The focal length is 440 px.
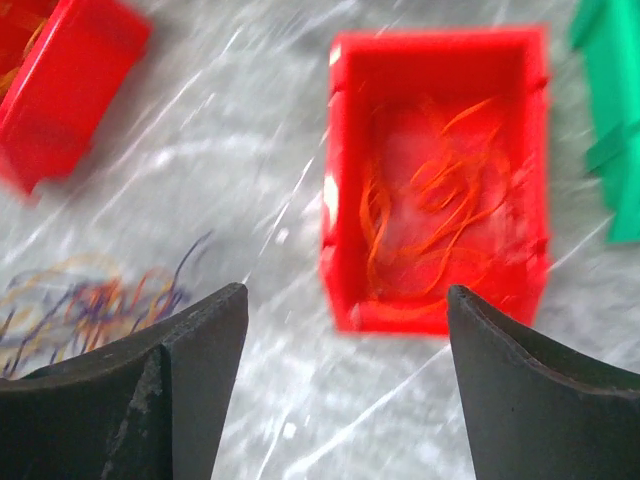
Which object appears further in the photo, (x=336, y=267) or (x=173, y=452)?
(x=336, y=267)

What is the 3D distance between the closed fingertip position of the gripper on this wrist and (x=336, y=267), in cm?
9.3

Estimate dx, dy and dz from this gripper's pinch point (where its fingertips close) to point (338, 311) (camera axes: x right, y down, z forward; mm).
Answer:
(3, 26, 117)

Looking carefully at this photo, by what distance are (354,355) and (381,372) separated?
2.3 cm

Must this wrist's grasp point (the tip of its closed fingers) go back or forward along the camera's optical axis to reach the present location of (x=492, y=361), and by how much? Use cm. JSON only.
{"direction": "back", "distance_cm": 5.7}

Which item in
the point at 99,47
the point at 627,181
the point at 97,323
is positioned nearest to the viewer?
the point at 627,181

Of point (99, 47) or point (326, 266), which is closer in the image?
point (326, 266)

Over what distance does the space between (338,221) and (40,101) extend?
0.235m

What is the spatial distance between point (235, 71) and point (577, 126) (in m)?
0.263

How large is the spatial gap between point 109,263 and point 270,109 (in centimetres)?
18.0

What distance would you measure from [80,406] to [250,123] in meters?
0.306

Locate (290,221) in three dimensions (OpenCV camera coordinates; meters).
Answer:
(-0.021, -0.014, 0.333)

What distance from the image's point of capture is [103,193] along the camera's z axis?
1.230 ft

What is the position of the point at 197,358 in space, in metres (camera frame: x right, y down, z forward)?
(-0.029, 0.028, 0.107)

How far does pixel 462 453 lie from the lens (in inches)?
11.34

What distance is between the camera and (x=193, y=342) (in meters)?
0.105

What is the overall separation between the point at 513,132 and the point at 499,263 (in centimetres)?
8.8

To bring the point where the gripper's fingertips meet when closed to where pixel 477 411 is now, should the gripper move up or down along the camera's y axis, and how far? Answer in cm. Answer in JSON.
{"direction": "down", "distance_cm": 2.5}

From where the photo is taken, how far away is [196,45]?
36.6 cm

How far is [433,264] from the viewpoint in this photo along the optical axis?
0.990 feet

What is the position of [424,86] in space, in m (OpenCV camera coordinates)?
(0.070, -0.103, 0.284)

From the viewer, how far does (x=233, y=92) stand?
0.354 metres

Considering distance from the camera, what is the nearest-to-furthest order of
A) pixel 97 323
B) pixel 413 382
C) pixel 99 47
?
pixel 413 382, pixel 99 47, pixel 97 323

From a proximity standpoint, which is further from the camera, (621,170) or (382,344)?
(382,344)

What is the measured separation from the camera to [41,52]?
0.302 m

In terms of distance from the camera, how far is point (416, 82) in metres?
0.279

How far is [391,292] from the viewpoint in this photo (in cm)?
30.6
